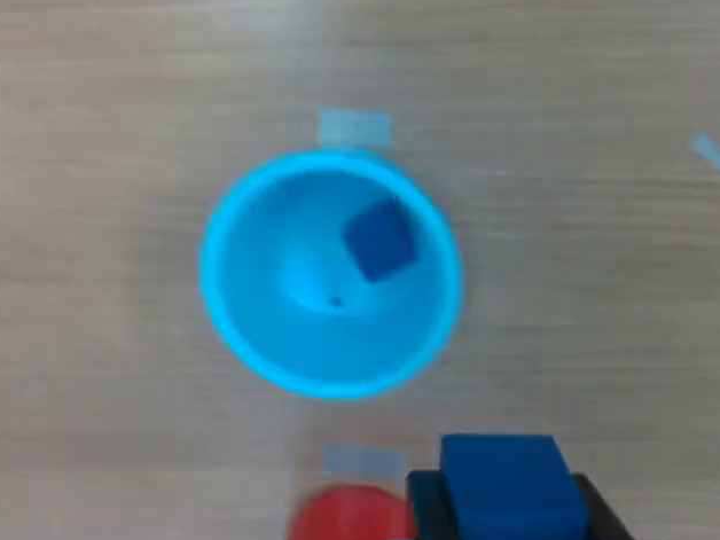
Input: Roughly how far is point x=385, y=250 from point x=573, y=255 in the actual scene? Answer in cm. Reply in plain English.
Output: Just about 9.0 cm.
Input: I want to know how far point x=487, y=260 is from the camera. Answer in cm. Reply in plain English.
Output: 33.6 cm from the camera.
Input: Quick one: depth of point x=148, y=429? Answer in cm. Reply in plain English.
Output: Somewhere near 38.0 cm.
